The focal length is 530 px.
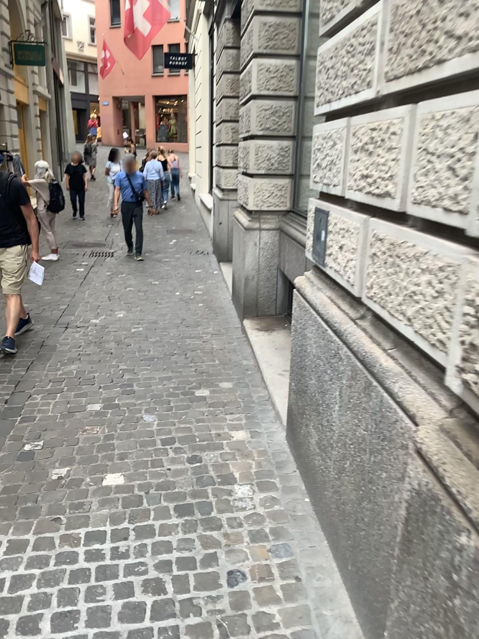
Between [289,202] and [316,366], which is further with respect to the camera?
[289,202]

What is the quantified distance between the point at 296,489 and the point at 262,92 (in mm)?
3521

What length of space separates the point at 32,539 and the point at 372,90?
2.04 m

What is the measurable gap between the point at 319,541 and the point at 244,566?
12.4 inches

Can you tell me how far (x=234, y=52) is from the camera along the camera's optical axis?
479 cm

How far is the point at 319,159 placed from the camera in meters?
2.30

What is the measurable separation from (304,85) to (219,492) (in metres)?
3.40

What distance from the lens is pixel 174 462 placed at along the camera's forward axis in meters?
2.65

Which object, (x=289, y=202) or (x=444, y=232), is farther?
(x=289, y=202)

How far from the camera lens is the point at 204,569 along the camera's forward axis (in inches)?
76.4

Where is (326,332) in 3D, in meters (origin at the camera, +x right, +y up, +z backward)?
(0.35, -0.08, -2.08)

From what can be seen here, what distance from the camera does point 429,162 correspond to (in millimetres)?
1274

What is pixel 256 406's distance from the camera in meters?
3.24

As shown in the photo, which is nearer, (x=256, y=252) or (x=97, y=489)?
(x=97, y=489)

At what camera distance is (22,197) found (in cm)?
438

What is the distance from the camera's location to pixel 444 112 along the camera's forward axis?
3.90 feet

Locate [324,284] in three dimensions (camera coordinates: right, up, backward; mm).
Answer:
(373, 121, -2312)

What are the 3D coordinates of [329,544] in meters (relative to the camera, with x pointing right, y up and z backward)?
(0.35, -0.89, -2.04)

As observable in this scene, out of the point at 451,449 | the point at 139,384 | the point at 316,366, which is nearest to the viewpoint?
the point at 451,449

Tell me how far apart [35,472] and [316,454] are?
4.45 ft

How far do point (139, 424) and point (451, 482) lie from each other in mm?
2261

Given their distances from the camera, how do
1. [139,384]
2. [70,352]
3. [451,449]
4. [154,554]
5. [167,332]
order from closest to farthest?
[451,449], [154,554], [139,384], [70,352], [167,332]

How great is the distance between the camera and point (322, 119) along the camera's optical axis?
2.25 metres
